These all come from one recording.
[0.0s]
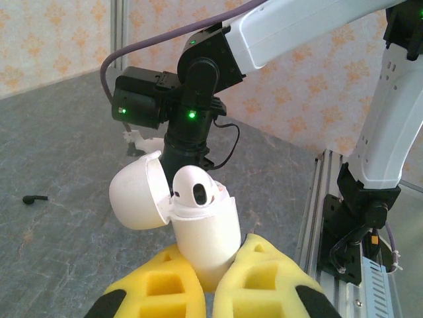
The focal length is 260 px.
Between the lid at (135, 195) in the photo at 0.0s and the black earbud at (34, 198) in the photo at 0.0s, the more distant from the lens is the black earbud.
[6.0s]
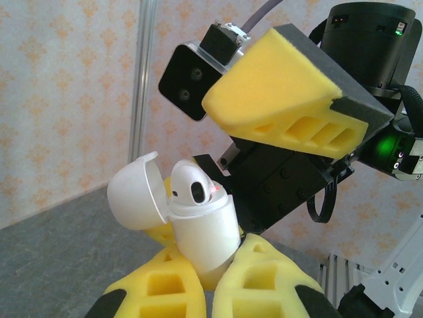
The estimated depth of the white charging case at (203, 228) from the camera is 7 centimeters.
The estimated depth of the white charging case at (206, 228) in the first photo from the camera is 7 centimeters.
